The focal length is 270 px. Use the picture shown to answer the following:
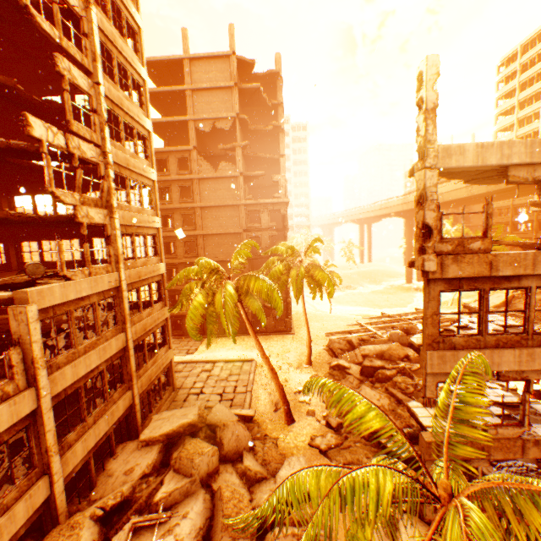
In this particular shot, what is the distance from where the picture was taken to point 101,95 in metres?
12.3

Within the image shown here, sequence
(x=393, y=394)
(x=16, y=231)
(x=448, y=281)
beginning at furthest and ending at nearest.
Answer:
1. (x=16, y=231)
2. (x=393, y=394)
3. (x=448, y=281)

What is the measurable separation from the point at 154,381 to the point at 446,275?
16.2m

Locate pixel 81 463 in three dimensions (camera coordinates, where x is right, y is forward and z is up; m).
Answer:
(-7.24, 10.36, -7.40)

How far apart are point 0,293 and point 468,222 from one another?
8258 centimetres

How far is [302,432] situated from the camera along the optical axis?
48.8 feet

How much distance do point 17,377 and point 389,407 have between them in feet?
53.5

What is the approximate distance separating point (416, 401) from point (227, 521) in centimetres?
884

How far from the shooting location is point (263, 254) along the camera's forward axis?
24.2m

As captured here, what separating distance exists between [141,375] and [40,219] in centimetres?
942

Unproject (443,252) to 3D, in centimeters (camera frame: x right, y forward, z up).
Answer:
(523, 819, 55)

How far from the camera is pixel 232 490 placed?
9672 millimetres

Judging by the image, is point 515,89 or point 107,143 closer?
point 107,143

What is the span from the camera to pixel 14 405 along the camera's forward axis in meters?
7.79

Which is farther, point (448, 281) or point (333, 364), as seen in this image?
point (333, 364)

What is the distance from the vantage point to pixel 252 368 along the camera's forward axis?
22391 millimetres

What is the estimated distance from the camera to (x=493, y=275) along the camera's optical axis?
812cm

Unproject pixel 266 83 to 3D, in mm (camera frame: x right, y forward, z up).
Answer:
(-480, 34125, 23621)

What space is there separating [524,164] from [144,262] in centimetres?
1692

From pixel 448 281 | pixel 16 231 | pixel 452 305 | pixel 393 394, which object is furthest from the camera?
pixel 452 305

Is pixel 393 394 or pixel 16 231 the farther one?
pixel 16 231

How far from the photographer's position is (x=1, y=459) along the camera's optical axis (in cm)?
959

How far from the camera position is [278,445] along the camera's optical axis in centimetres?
1420
